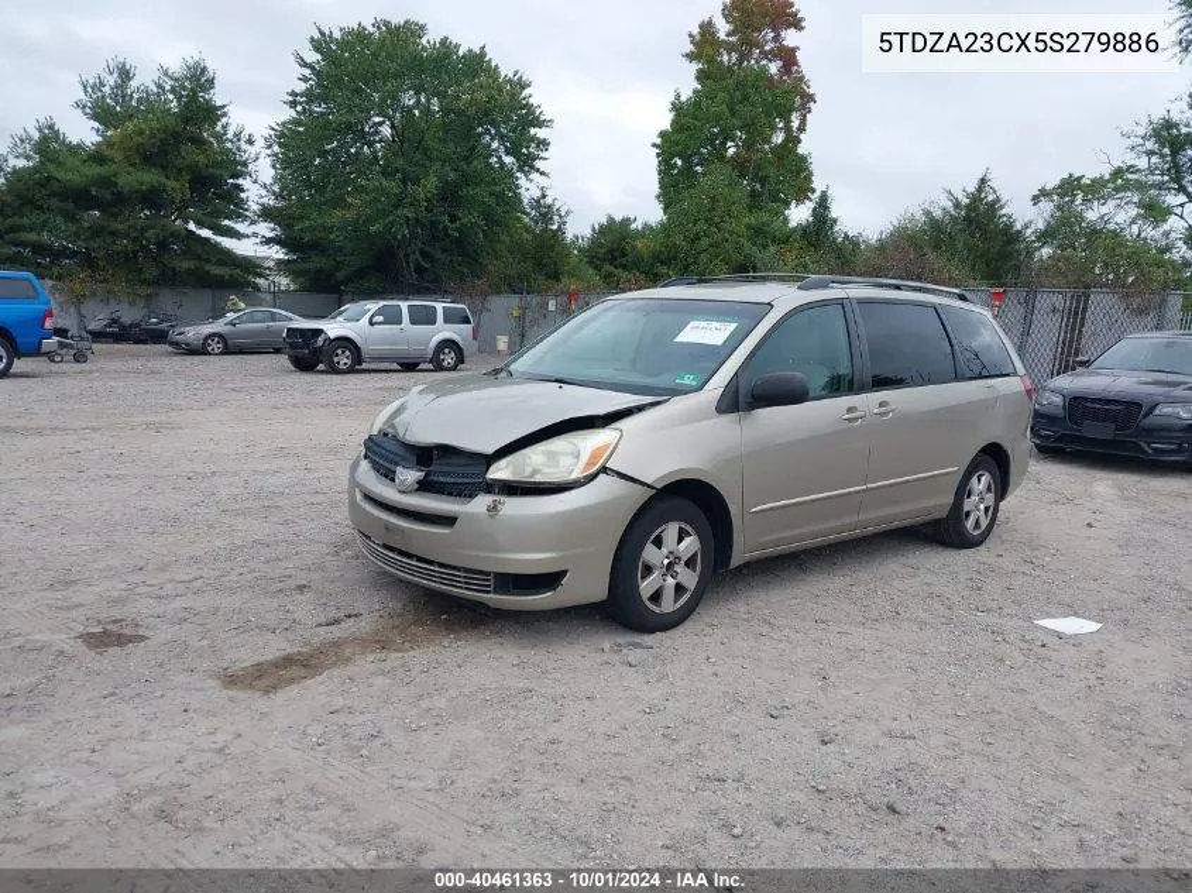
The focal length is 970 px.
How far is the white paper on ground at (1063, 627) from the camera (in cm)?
539.8
